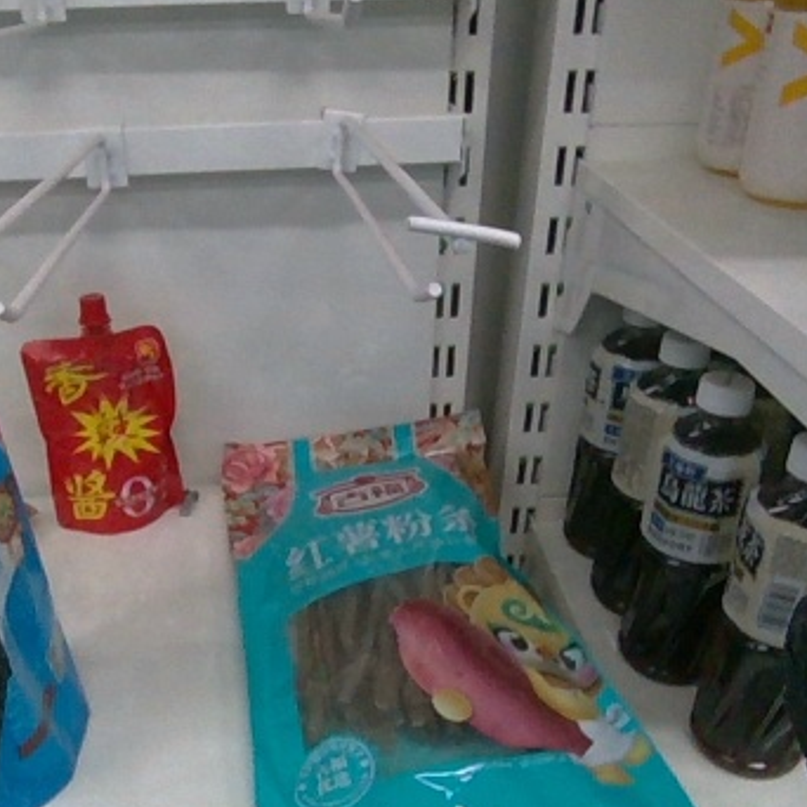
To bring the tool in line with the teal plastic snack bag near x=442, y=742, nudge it right.
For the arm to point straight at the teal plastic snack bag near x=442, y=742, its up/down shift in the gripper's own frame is 28.7 centimeters down.
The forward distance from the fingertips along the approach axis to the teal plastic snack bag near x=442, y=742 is 24.8 centimeters.
